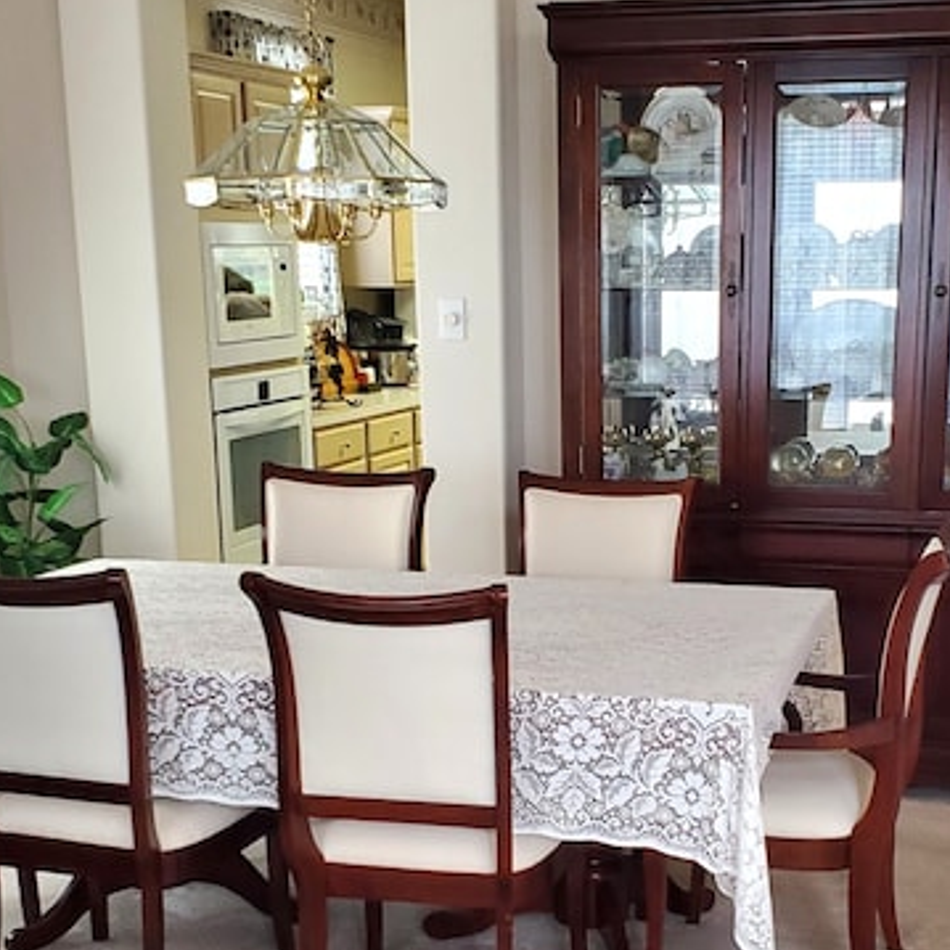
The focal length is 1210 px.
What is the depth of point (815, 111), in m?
3.363
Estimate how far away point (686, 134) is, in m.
3.467
